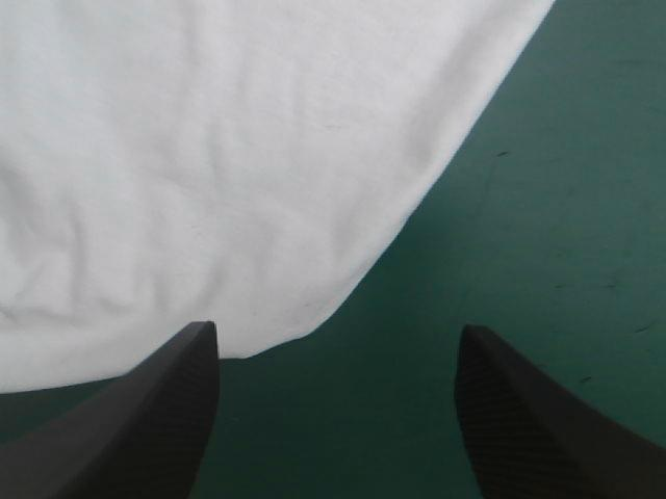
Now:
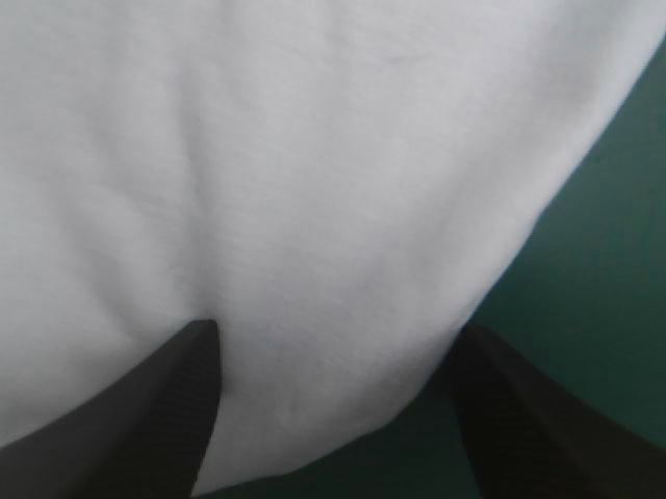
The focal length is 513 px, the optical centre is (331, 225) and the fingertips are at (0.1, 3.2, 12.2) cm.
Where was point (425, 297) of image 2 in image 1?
[336, 259]
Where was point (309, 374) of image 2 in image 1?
[265, 295]
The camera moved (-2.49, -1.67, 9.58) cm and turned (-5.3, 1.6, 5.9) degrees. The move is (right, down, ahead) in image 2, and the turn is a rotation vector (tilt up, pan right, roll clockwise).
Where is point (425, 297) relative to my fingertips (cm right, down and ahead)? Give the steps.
Same point in image 1: (336, 259)
Lens distortion: small
Corrected for the turn = (336, 259) rotated by (5.3, -1.6, -5.9) degrees = (323, 212)
Disparity in x = 323 - 425 = -102 px
Pixels from centre = 323 - 331 = -8 px
Depth = (focal length · move right - pixels from centre · move ahead) / disparity = (513 · (-2.49) - (-8) · 9.58) / (-102) = (-1277.37 - (-76.64)) / (-102) = -1200.73 / (-102) = 11.8 cm
Right of the camera = (x - centre x) · depth / focal length = (425 - 331) · 11.8 / 513 = 2.2 cm
Down from the camera = (y - centre y) · depth / focal length = (297 - 225) · 11.8 / 513 = 1.7 cm
From the fingertips = (right, down, depth) - fingertips = (2.2, 1.7, 11.8) - (0.1, 3.2, 12.2) = (2.1, -1.5, -0.4) cm
Between the fingers? maybe
